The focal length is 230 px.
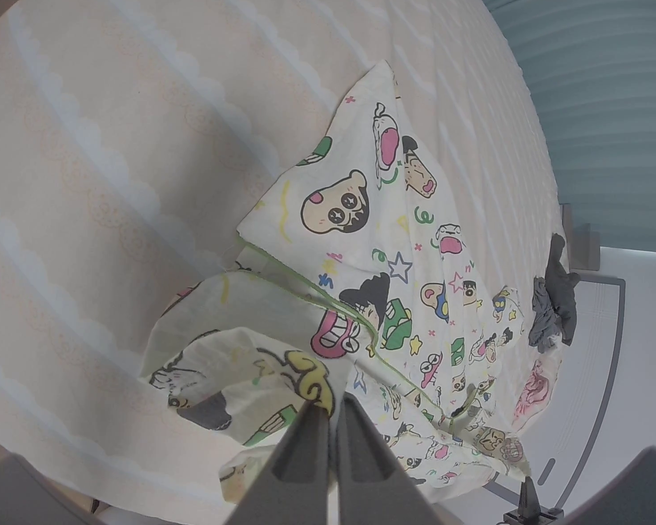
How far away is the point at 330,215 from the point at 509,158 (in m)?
0.503

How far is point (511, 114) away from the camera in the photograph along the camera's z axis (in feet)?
1.423

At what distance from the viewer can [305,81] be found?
0.517ft

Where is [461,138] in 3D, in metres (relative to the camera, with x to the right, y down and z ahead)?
(0.191, -0.180, 0.279)

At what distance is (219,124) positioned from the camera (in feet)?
0.426

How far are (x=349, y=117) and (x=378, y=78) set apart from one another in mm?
53

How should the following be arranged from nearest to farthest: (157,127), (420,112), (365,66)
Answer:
(157,127)
(365,66)
(420,112)

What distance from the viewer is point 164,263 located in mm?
117

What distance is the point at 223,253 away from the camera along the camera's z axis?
0.136 metres

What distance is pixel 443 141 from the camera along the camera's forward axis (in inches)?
10.01

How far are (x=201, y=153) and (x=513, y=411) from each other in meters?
1.135

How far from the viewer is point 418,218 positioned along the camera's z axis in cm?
21.4

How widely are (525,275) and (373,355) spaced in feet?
1.823

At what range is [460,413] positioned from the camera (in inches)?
11.90

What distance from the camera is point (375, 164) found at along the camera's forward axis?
16.5cm

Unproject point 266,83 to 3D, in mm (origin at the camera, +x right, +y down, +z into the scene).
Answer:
(-46, -132, 143)

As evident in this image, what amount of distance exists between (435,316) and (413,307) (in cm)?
3.7

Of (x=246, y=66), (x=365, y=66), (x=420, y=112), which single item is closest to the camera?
(x=246, y=66)

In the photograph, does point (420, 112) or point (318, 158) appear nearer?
point (318, 158)

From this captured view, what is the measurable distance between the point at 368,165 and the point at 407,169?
0.244 ft

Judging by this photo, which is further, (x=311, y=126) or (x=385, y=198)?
(x=385, y=198)

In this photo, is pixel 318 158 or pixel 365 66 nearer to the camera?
pixel 318 158

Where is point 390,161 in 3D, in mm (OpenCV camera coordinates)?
(52, -85, 181)
